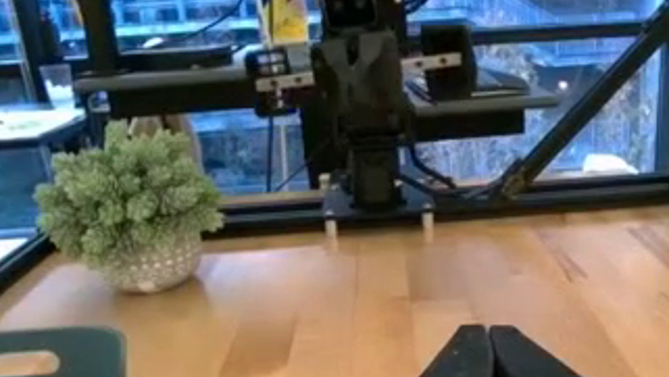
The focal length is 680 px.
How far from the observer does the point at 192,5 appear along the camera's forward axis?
2382mm

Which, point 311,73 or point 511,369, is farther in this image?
point 311,73

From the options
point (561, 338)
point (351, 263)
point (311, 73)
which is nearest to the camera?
point (561, 338)

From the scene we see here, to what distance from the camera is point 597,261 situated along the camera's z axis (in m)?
0.605

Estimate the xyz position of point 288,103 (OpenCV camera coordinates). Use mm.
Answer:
(-36, -71, 586)

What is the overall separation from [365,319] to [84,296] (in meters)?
0.270

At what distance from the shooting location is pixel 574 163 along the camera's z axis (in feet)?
2.547

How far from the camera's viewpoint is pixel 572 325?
1.601ft

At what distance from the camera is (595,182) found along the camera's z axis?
765 mm

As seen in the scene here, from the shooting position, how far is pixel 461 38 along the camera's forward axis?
22.02 inches

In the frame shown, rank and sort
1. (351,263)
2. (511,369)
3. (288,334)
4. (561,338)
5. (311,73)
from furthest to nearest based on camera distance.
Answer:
(351,263)
(311,73)
(288,334)
(561,338)
(511,369)

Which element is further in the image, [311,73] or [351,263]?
[351,263]

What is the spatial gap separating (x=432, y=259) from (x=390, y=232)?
0.098 metres

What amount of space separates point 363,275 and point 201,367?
0.624 feet

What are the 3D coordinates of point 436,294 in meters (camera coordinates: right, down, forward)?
(0.089, 0.091, 0.570)

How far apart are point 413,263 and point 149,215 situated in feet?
0.796

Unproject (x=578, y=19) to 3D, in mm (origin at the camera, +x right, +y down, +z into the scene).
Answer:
(831, -574, 2245)

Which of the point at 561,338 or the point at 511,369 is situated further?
the point at 561,338

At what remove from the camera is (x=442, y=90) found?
1.912ft

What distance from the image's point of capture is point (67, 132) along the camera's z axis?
153.9 cm

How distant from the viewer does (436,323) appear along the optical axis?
51.7cm

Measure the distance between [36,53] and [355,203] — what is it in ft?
5.574

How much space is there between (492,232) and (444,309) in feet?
0.648
